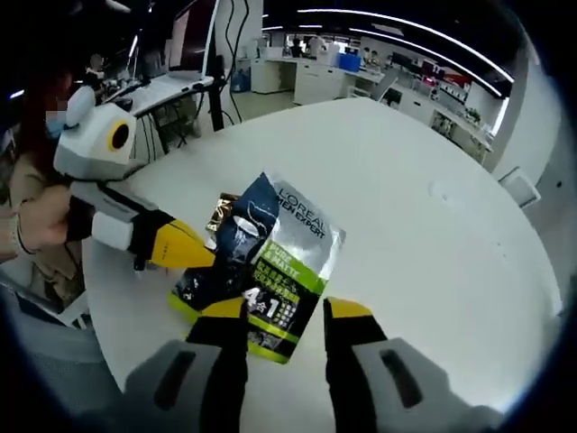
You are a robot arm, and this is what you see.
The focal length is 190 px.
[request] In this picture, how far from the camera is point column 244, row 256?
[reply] 13.8 cm
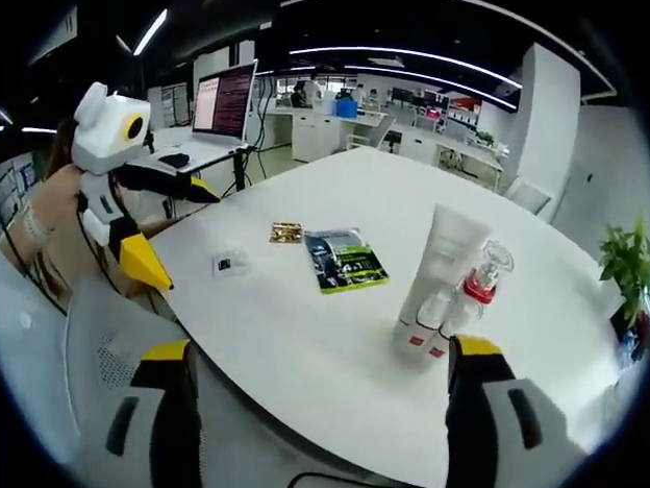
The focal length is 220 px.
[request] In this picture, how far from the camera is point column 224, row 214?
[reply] 49.1 cm
